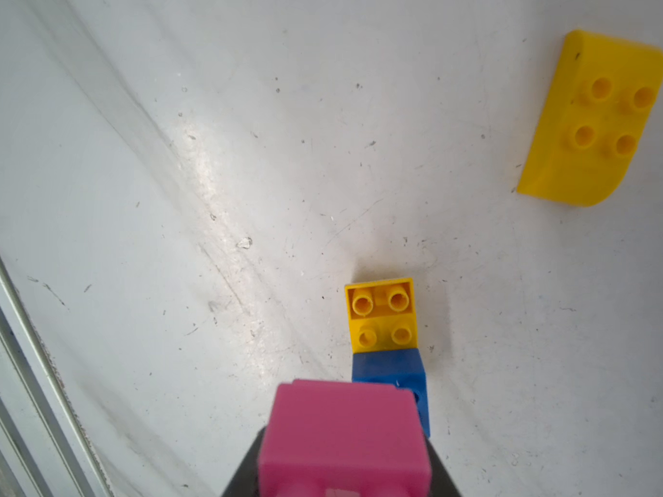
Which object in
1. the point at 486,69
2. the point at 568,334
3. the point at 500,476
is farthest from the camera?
the point at 500,476

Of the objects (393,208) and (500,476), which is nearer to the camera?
(393,208)

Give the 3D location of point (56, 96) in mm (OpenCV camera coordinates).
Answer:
(-131, -68, 159)

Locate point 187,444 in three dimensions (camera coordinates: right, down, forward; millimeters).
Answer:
(-88, 112, 197)

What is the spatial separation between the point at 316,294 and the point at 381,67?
105 mm

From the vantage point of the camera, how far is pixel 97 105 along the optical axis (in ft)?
0.521

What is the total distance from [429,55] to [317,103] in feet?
0.173

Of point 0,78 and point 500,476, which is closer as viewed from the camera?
point 0,78

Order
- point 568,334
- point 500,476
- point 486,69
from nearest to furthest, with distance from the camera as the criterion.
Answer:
point 486,69
point 568,334
point 500,476

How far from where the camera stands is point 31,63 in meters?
0.157

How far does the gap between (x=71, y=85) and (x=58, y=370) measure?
0.148 metres

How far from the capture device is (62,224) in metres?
0.173

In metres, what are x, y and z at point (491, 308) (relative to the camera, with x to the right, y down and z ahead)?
(0.083, 0.029, 0.167)

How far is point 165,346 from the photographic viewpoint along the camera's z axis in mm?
184

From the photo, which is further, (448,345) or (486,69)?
(448,345)

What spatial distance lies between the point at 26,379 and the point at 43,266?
7.1 centimetres

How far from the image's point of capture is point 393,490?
0.205ft

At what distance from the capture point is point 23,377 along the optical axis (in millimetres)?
196

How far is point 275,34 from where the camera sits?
0.147m

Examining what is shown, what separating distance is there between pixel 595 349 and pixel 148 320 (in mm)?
241

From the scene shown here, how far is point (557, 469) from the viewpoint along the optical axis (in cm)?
18.4

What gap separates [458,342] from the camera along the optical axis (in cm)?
17.2

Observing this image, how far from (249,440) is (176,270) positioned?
104mm
